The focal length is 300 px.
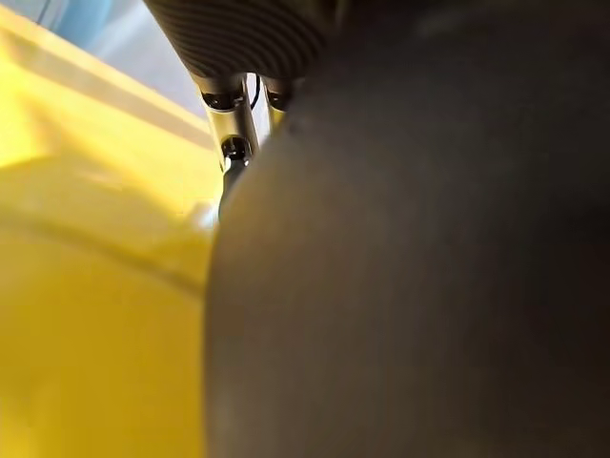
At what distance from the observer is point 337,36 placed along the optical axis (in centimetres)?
8.3

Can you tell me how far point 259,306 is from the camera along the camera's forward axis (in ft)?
0.30

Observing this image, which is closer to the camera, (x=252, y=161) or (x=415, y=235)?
(x=415, y=235)

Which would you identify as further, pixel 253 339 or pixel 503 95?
pixel 253 339

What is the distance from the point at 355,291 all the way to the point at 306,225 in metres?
0.03

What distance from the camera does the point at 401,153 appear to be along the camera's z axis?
7.2 cm

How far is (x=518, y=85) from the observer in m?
0.06

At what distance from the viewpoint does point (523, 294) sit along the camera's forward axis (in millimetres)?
54

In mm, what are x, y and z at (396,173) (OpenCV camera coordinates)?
(21, -18, 73)

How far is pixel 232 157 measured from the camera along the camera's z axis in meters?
0.14

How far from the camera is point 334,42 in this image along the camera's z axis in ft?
0.28

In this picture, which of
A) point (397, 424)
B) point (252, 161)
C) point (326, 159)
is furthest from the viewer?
point (252, 161)

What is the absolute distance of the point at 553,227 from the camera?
5.4 centimetres

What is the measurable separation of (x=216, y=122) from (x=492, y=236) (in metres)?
0.11

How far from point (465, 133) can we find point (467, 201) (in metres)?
0.01

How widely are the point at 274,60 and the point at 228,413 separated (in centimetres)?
10.5

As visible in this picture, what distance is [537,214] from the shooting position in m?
0.06

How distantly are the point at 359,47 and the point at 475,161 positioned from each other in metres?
0.05

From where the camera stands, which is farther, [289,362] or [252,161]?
[252,161]

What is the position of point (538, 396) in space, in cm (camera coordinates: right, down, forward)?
(3.8, 2.5, 5.0)

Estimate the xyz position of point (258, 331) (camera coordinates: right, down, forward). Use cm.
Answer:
(-1.6, 2.6, 9.1)

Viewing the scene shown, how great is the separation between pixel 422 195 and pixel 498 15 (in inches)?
1.79

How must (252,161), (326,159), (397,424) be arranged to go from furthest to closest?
(252,161), (326,159), (397,424)
